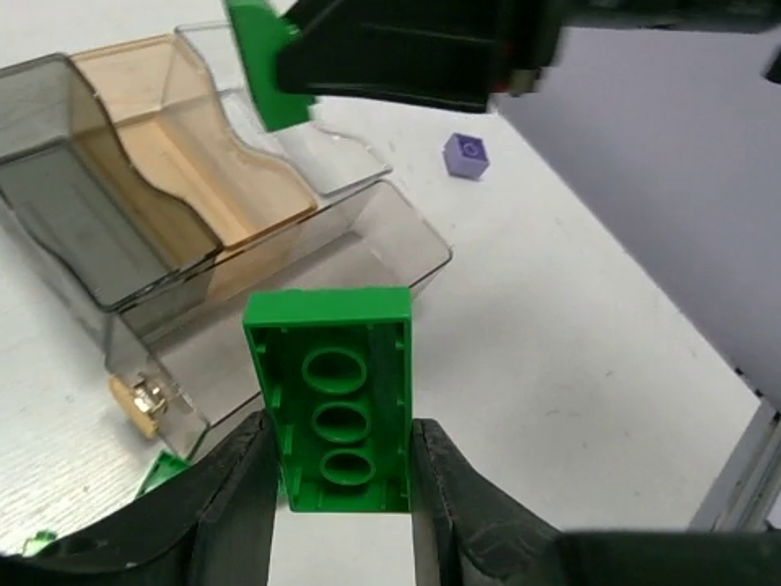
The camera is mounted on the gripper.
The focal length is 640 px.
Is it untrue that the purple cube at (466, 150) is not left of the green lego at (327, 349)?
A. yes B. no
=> B. no
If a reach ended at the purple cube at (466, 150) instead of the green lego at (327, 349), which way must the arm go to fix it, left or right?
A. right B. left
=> B. left
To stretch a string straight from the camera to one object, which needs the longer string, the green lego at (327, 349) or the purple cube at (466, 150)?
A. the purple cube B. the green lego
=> A. the purple cube
